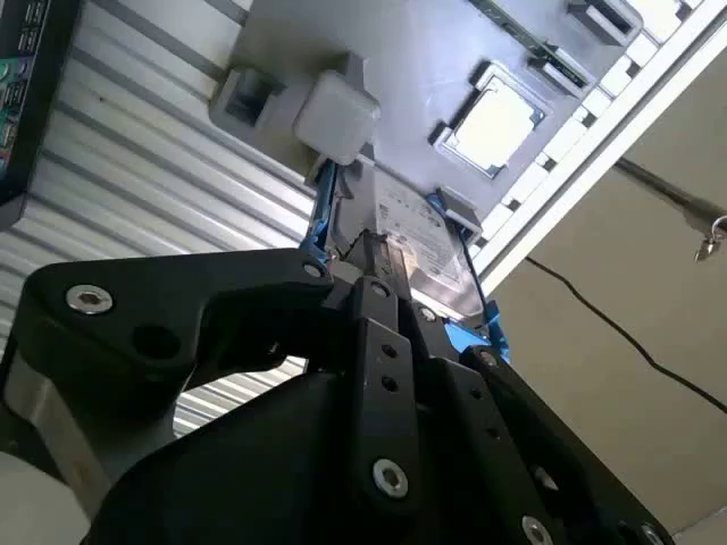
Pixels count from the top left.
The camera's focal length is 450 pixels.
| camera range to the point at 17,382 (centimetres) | 7.1 |
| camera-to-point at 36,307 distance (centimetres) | 6.5 |
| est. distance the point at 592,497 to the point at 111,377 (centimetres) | 8.6 |
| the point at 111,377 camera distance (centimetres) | 6.5 |
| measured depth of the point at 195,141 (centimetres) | 32.4 |
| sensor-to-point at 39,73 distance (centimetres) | 28.5 |
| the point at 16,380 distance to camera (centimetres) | 7.1 |
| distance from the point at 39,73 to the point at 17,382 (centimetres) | 29.8 |
